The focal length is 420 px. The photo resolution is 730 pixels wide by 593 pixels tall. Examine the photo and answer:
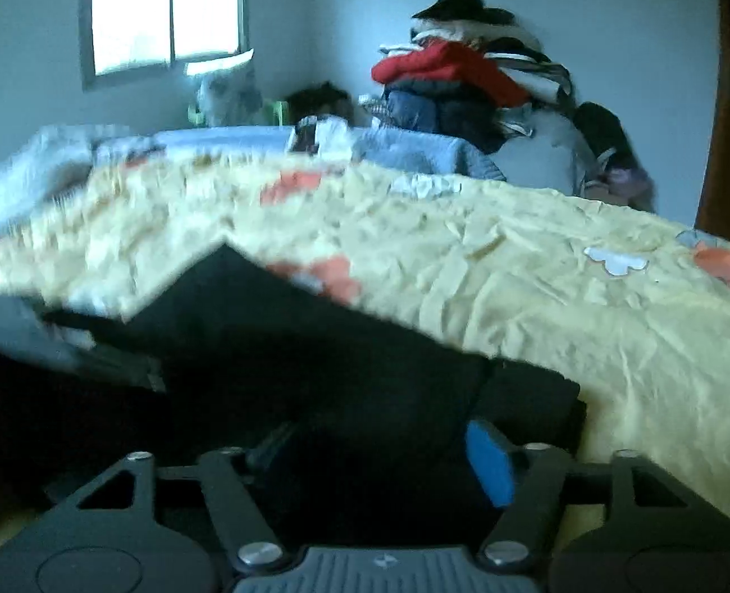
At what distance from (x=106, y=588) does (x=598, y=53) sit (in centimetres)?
240.4

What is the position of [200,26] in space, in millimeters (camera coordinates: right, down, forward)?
(-1044, -1706, 2073)

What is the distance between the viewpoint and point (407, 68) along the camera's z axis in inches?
65.53

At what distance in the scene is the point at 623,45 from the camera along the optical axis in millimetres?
1537

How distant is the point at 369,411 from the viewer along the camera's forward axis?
0.539ft

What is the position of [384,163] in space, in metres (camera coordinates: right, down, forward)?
(0.041, -0.295, 0.894)

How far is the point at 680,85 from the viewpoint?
143.7 cm

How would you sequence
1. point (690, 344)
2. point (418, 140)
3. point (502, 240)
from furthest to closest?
point (418, 140), point (502, 240), point (690, 344)

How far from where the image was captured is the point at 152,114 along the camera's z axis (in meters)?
2.024

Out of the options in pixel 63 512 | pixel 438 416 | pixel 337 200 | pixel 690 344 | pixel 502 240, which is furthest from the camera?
pixel 337 200

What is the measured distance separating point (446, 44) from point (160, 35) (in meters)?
1.672

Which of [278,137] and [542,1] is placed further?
[542,1]

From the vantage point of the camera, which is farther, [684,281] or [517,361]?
[684,281]

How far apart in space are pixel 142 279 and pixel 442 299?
10.63 inches

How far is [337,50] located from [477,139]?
157.4cm

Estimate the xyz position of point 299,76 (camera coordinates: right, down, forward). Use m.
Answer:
(-0.486, -1.595, 2.706)

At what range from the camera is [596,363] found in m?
0.213

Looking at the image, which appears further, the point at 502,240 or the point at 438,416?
the point at 502,240

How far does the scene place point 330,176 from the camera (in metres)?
0.621

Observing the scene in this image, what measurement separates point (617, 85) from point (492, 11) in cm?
73.9

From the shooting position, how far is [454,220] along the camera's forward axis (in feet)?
1.407

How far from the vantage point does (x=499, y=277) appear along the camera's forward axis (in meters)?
0.309

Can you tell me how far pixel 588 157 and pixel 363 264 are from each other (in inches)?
67.43
